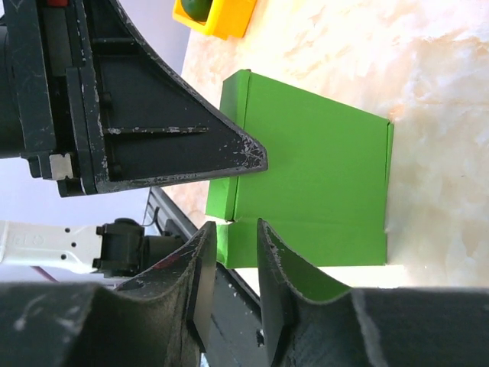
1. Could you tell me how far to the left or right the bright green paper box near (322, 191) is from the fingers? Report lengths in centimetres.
right: 5.1cm
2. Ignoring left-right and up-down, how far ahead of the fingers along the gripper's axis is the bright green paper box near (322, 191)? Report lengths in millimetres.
34mm
